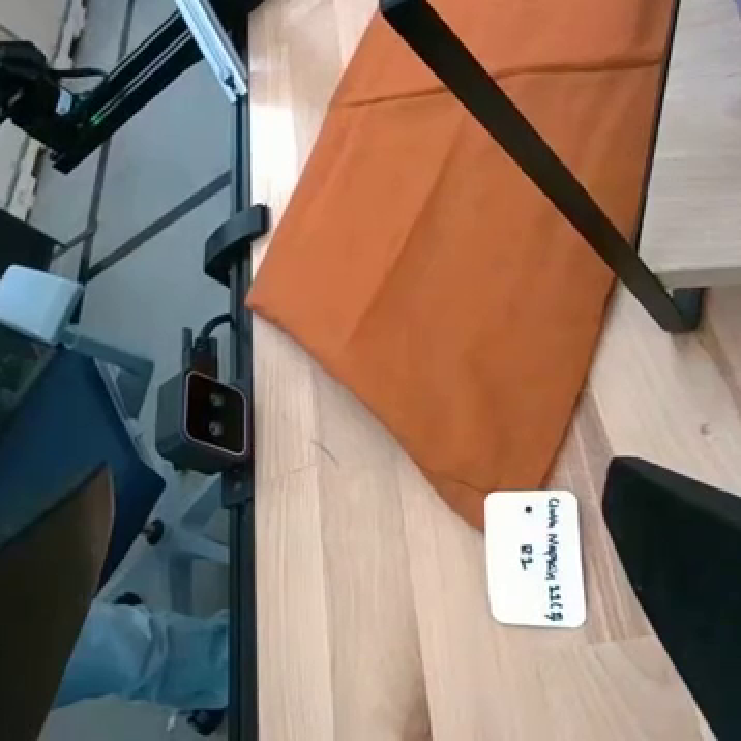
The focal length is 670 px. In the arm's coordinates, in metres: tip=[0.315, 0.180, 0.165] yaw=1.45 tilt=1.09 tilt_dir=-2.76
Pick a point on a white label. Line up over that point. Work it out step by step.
White label: at (530, 520)
Where the gripper would land: (673, 625)
Error right in the picture ≈ -0.038 m
Error up in the picture ≈ 0.042 m
Picture right, in the arm's axes = (cos(yaw), sin(yaw)) = (cos(1.45), sin(1.45)) = (0.121, 0.993)
Picture up, in the arm's axes = (-sin(yaw), cos(yaw)) = (-0.993, 0.121)
Move = error right × picture right + error up × picture up = -0.038 × (0.121, 0.993) + 0.042 × (-0.993, 0.121) = (-0.046, -0.033) m
Goal = tip + move = (0.315, 0.180) + (-0.046, -0.033) = (0.269, 0.147) m
Length of the move = √((-0.046)² + (-0.033)²) = 0.057 m
Lined up before the move (within 0.02 m)? 0.057 ≥ 0.02, so no
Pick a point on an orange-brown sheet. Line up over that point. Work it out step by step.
Orange-brown sheet: at (435, 282)
Where the gripper would land: (673, 625)
Error right in the picture ≈ -0.064 m
Error up in the picture ≈ 0.169 m
Picture right, in the arm's axes = (cos(yaw), sin(yaw)) = (cos(1.45), sin(1.45)) = (0.121, 0.993)
Picture up, in the arm's axes = (-sin(yaw), cos(yaw)) = (-0.993, 0.121)
Move = error right × picture right + error up × picture up = -0.064 × (0.121, 0.993) + 0.169 × (-0.993, 0.121) = (-0.176, -0.043) m
Goal = tip + move = (0.315, 0.180) + (-0.176, -0.043) = (0.139, 0.137) m
Length of the move = √((-0.176)² + (-0.043)²) = 0.181 m
Lined up before the move (within 0.02 m)? 0.181 ≥ 0.02, so no
